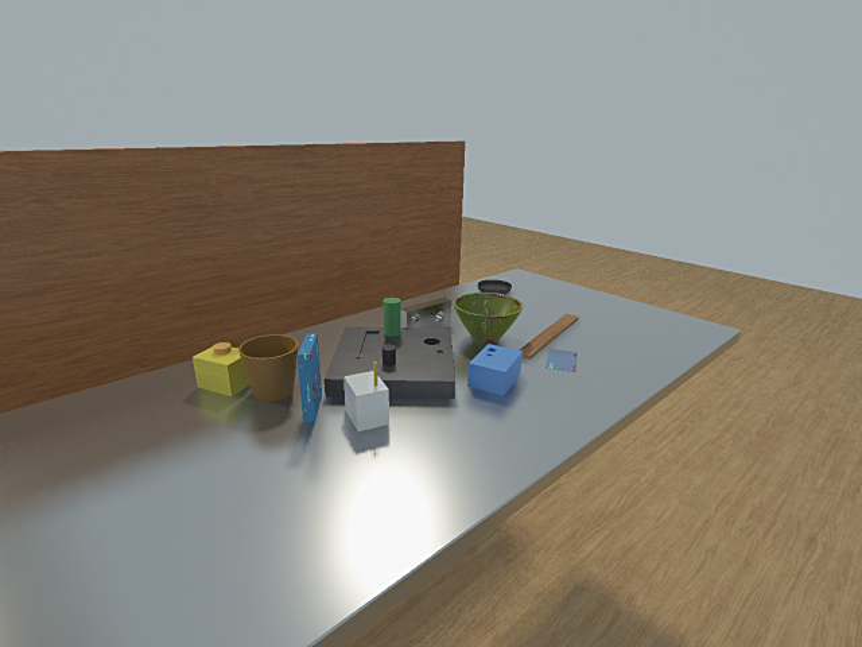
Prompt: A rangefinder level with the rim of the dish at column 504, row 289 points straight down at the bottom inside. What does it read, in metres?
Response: 0.013

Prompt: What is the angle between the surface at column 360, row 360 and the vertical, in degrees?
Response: 88

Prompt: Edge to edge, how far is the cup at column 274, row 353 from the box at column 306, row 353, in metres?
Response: 0.020

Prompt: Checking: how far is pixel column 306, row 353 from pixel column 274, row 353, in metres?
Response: 0.159

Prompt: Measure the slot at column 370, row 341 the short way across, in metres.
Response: 0.026

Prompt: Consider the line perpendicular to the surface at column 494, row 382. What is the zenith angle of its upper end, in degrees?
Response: 90

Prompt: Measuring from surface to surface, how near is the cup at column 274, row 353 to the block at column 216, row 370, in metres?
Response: 0.009

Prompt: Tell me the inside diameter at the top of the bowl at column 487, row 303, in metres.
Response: 0.130

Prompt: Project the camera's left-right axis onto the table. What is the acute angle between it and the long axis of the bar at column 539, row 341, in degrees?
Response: 55

